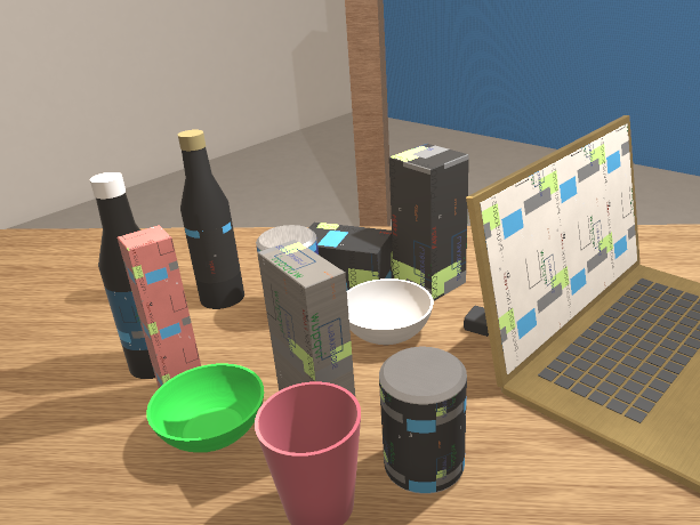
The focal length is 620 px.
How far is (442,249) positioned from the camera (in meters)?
0.791

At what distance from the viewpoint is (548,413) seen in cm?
60.9

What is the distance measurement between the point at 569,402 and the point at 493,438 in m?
0.088

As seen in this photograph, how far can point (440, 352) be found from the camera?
540 millimetres

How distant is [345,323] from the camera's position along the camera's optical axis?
0.551m

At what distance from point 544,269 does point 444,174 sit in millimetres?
168

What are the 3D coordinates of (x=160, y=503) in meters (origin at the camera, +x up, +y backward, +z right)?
(-0.213, -0.559, -0.167)

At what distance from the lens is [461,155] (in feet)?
2.496

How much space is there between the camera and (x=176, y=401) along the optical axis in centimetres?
64.7

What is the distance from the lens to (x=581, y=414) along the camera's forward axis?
23.45 inches

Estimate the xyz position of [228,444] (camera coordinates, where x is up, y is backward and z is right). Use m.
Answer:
(-0.171, -0.592, -0.113)

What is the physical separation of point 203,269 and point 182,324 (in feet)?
0.599

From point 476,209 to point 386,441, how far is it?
0.744 ft

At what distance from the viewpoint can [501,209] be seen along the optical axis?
0.607 m

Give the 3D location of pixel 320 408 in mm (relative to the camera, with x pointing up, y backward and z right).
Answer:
(-125, -536, -25)

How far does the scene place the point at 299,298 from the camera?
525mm
